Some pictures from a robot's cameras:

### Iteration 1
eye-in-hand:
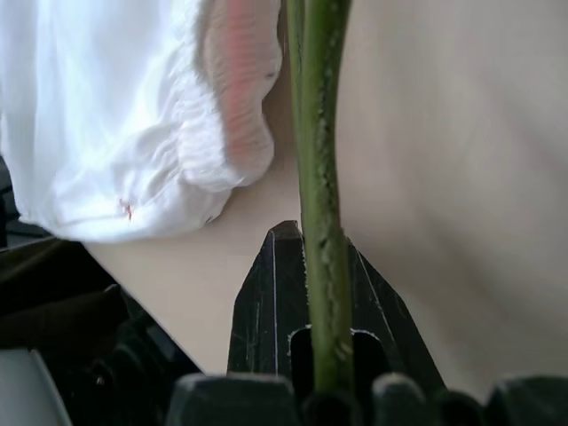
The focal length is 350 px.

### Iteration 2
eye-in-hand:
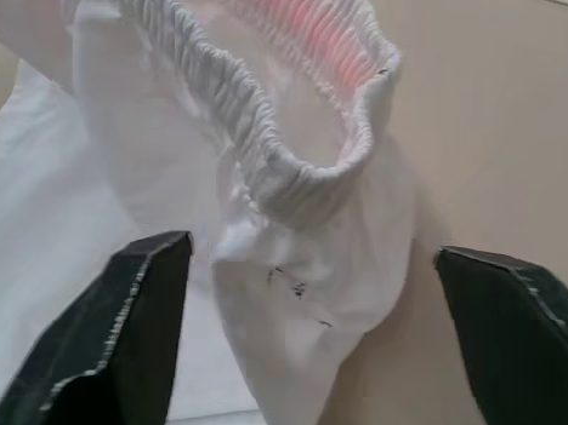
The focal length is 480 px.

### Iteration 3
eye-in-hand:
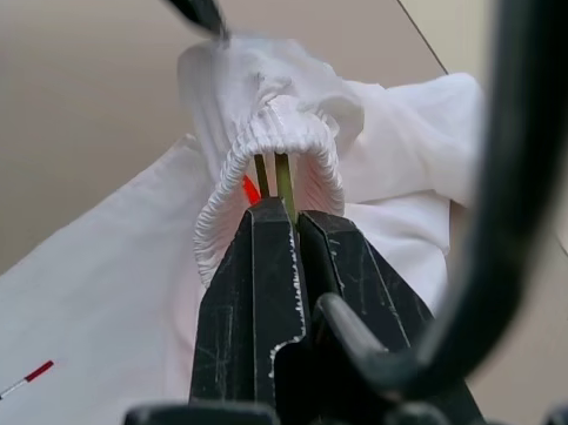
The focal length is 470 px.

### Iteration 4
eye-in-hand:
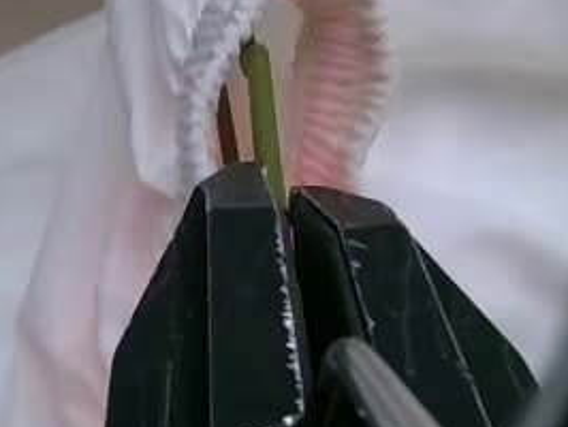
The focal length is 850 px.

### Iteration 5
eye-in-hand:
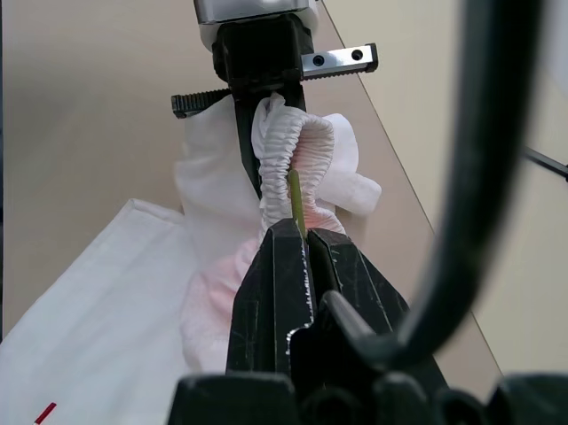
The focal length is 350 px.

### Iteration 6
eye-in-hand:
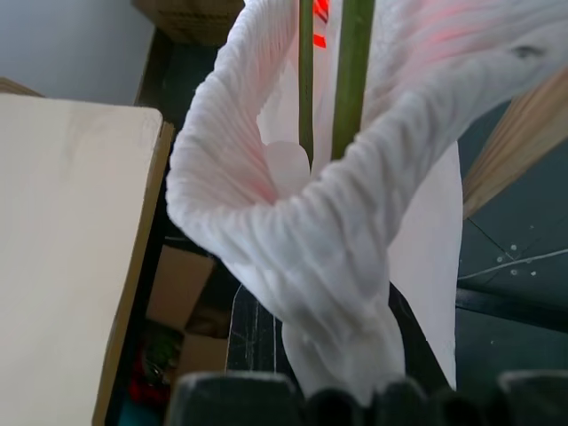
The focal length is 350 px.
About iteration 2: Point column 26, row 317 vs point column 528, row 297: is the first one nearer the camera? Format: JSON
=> {"value": false}
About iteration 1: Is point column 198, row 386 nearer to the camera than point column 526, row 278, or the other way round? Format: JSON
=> {"value": "point column 198, row 386"}
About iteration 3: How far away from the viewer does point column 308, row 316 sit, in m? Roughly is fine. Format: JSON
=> {"value_m": 0.07}
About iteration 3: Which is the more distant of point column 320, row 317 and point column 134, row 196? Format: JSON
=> {"value": "point column 134, row 196"}
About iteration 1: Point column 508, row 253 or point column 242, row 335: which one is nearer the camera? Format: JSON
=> {"value": "point column 242, row 335"}
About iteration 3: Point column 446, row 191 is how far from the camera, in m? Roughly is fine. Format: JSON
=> {"value_m": 0.27}
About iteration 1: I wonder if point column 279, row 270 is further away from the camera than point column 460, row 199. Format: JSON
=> {"value": false}
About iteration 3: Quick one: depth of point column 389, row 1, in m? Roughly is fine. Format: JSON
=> {"value_m": 0.46}
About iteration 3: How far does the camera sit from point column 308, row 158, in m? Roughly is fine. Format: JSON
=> {"value_m": 0.12}
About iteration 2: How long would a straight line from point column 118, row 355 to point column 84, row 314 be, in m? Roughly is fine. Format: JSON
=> {"value_m": 0.01}
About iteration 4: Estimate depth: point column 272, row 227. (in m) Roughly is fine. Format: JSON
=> {"value_m": 0.08}
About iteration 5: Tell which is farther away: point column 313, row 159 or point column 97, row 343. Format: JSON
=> {"value": "point column 97, row 343"}
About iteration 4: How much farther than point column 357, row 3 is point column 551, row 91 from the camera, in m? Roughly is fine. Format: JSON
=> {"value_m": 0.14}
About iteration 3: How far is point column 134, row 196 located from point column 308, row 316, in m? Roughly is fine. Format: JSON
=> {"value_m": 0.23}
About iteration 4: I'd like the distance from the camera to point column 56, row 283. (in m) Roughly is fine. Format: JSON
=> {"value_m": 0.20}
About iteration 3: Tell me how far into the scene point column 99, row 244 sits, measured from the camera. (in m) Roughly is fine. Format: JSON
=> {"value_m": 0.26}
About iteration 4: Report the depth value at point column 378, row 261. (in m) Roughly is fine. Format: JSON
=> {"value_m": 0.07}
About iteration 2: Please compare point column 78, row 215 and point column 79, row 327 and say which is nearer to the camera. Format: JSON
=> {"value": "point column 79, row 327"}
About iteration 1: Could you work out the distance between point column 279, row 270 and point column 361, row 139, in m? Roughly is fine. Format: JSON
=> {"value_m": 0.06}
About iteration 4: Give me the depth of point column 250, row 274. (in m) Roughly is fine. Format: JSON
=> {"value_m": 0.07}
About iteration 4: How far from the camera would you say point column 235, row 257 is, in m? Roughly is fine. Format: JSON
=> {"value_m": 0.07}
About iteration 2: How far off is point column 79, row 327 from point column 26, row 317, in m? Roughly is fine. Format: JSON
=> {"value_m": 0.20}
